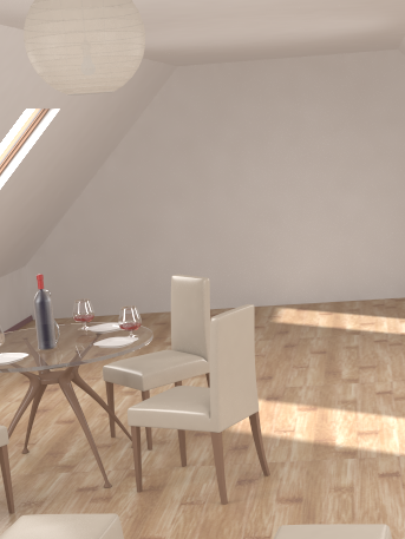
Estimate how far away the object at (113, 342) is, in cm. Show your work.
Edges: (93, 343), (138, 340)
Real size ≈ 25.7 cm
Size in the image = √((138 - 93)² + (343 - 340)²) = 45 px
Focal length ≈ 1050 px
Distance from the camera = focal length × real size / size in the image = 1050 × 25.7 / 45 = 599.7 cm
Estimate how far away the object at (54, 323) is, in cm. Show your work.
Edges: (48, 289), (58, 341)
Real size ≈ 31.5 cm
Size in the image = √((58 - 48)² + (341 - 289)²) = 53 px
Distance from the camera = focal length × real size / size in the image = 1050 × 31.5 / 53 = 624.1 cm
